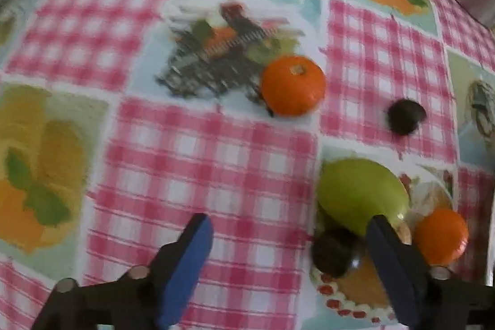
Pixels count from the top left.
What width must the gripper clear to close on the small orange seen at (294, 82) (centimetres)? Approximately 3.6cm
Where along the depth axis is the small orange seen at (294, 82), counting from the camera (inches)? Approximately 5.6in
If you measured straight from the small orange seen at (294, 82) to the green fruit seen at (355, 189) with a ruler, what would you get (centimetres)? Approximately 6.3cm
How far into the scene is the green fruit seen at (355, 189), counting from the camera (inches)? Approximately 5.1in
